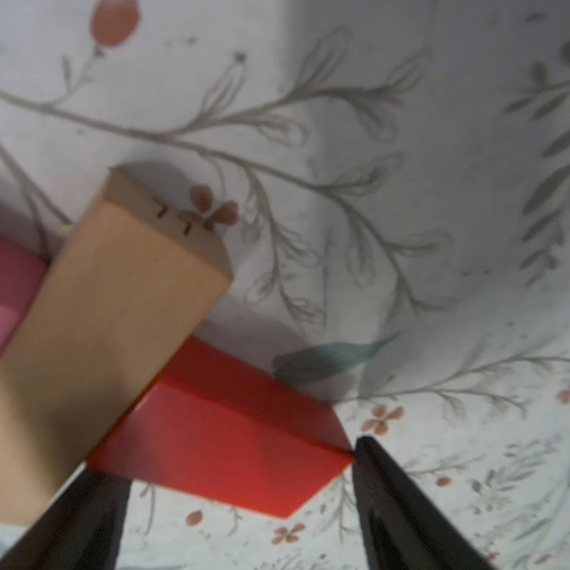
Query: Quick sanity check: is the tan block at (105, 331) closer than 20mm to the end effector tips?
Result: No
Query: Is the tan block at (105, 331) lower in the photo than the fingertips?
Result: No
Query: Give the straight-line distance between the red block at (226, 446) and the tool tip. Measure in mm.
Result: 21mm
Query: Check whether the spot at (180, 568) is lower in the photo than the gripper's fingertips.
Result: Yes
